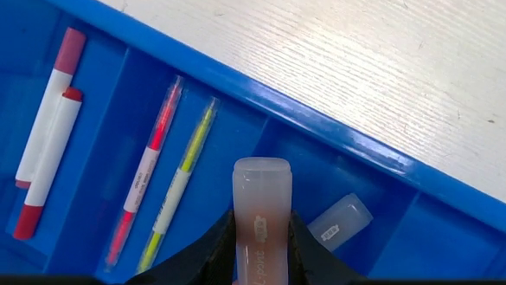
Prompt: How much does the wrist need to advance for the fingertips to be even with the pink pen at x=143, y=177?
Response: 3 in

Prompt: How much does the wrist need to advance for the fingertips to be even with the red cap at x=28, y=221?
Response: 2 in

Prompt: How much does the wrist need to advance for the fingertips to be even with the purple-capped pen at x=52, y=98?
Response: 4 in

Prompt: How much does the wrist need to advance for the fingertips to be even with the yellow pen at x=180, y=180?
Response: 3 in

Prompt: Determine if the yellow pen at x=180, y=180 is positioned left of the end effector.
Response: Yes

